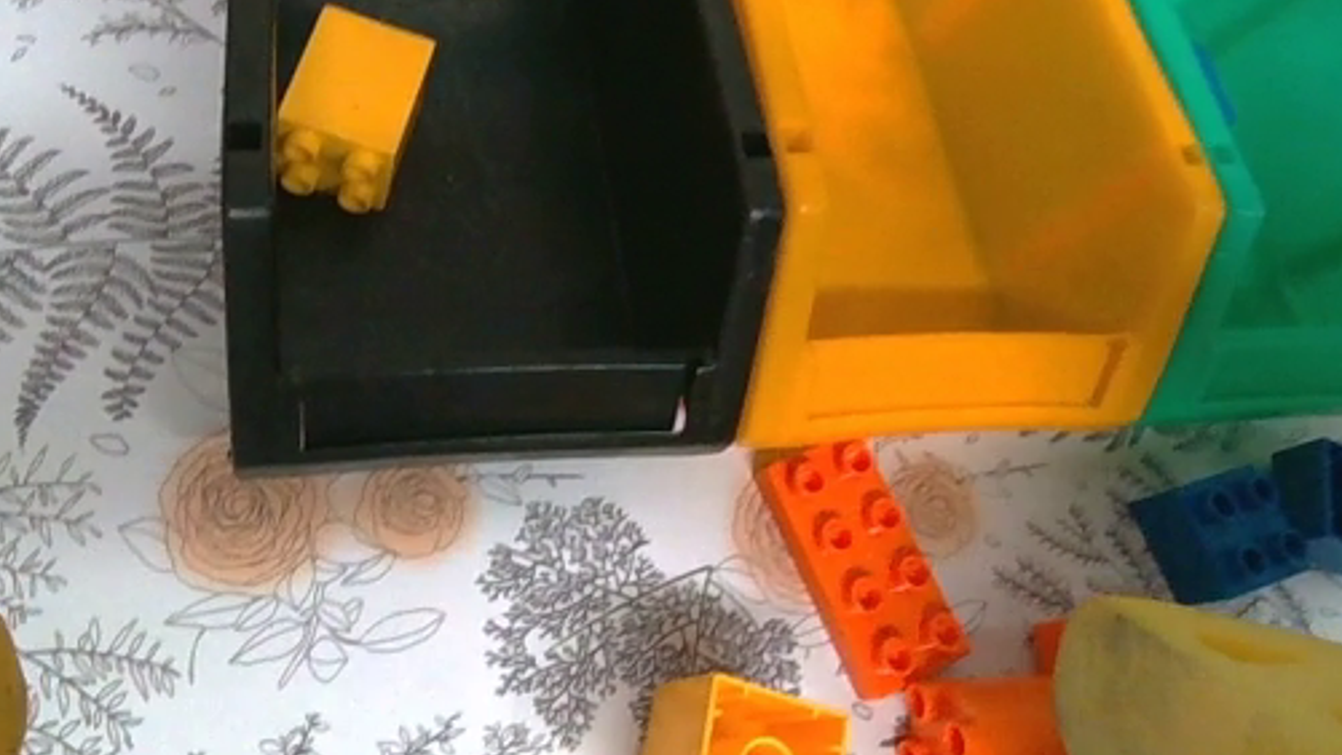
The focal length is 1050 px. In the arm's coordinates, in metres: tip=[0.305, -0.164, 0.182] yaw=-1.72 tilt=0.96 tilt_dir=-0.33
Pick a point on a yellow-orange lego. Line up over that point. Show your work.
Yellow-orange lego: pixel (344, 116)
Where the gripper would land: (359, 751)
Gap right in the image: about -0.016 m
Gap up in the image: about 0.146 m
Image right, in the arm's axes = (cos(yaw), sin(yaw)) = (cos(-1.72), sin(-1.72)) = (-0.149, -0.989)
Image up, in the arm's axes = (-sin(yaw), cos(yaw)) = (0.989, -0.149)
Move = gap right * image right + gap up * image up = -0.016 * (-0.149, -0.989) + 0.146 * (0.989, -0.149) = (0.147, -0.006) m
Goal = tip + move = (0.305, -0.164) + (0.147, -0.006) = (0.452, -0.170) m
Distance to move = sqrt(0.147^2 + (-0.006)^2) = 0.147 m
Lined up to begin with (within 0.02 m)? 0.147 >= 0.02, so no
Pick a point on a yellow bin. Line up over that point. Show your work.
Yellow bin: pixel (1005, 202)
Where the gripper would land: (359, 751)
Gap right in the image: about 0.187 m
Gap up in the image: about 0.153 m
Image right, in the arm's axes = (cos(yaw), sin(yaw)) = (cos(-1.72), sin(-1.72)) = (-0.149, -0.989)
Image up, in the arm's axes = (-sin(yaw), cos(yaw)) = (0.989, -0.149)
Move = gap right * image right + gap up * image up = 0.187 * (-0.149, -0.989) + 0.153 * (0.989, -0.149) = (0.123, -0.208) m
Goal = tip + move = (0.305, -0.164) + (0.123, -0.208) = (0.428, -0.372) m
Distance to move = sqrt(0.123^2 + (-0.208)^2) = 0.242 m
Lined up to begin with (within 0.02 m)? 0.242 >= 0.02, so no
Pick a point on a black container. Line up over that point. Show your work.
Black container: pixel (553, 290)
Where the gripper would land: (359, 751)
Gap right in the image: about 0.048 m
Gap up in the image: about 0.118 m
Image right, in the arm's axes = (cos(yaw), sin(yaw)) = (cos(-1.72), sin(-1.72)) = (-0.149, -0.989)
Image up, in the arm's axes = (-sin(yaw), cos(yaw)) = (0.989, -0.149)
Move = gap right * image right + gap up * image up = 0.048 * (-0.149, -0.989) + 0.118 * (0.989, -0.149) = (0.110, -0.065) m
Goal = tip + move = (0.305, -0.164) + (0.110, -0.065) = (0.415, -0.229) m
Distance to move = sqrt(0.110^2 + (-0.065)^2) = 0.128 m
Lined up to begin with (within 0.02 m)? 0.128 >= 0.02, so no
